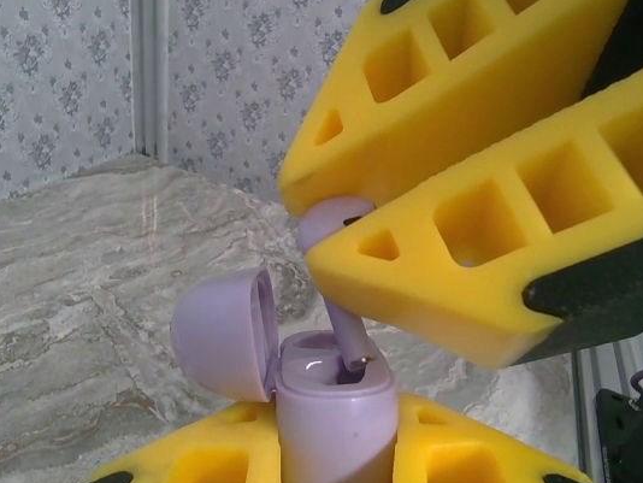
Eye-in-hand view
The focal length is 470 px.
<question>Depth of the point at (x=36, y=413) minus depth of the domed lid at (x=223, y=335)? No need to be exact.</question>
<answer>11 inches.</answer>
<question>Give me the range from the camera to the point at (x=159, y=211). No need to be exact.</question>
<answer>26 inches from the camera.</answer>
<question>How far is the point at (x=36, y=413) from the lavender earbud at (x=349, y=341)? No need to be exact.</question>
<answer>That's roughly 15 inches.</answer>
